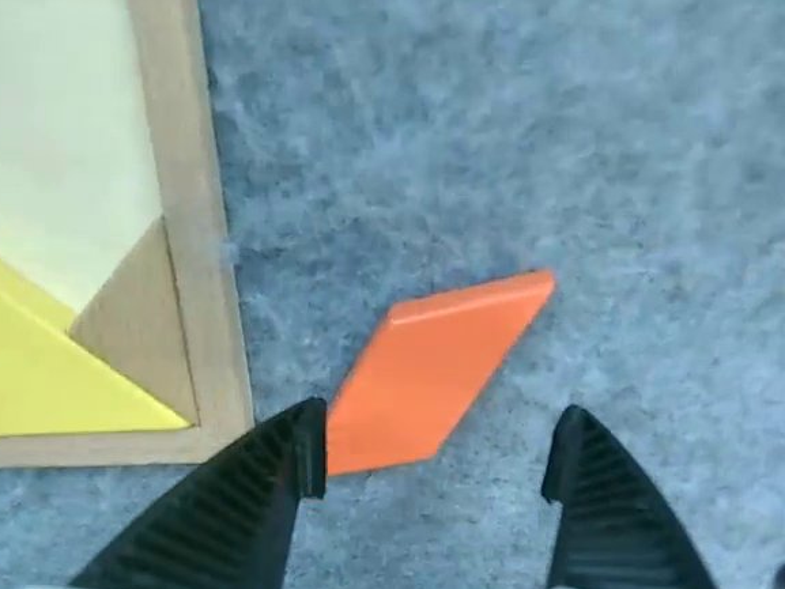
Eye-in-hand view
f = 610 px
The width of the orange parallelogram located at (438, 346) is 2.6 cm.
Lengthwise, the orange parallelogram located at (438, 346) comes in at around 5.3 cm.
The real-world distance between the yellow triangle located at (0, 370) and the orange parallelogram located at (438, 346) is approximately 9.3 cm.
